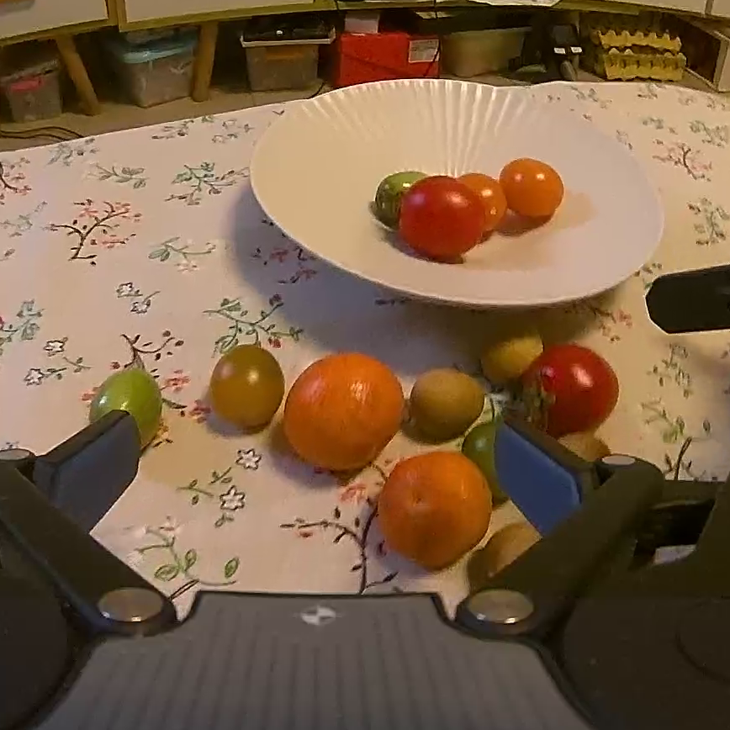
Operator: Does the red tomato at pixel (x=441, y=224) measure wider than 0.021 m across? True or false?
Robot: true
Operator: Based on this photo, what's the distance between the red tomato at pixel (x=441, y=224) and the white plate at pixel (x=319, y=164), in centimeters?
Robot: 8.4
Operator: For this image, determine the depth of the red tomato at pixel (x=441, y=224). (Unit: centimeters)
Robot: 28.2
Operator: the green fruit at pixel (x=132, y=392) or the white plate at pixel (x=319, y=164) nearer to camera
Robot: green fruit
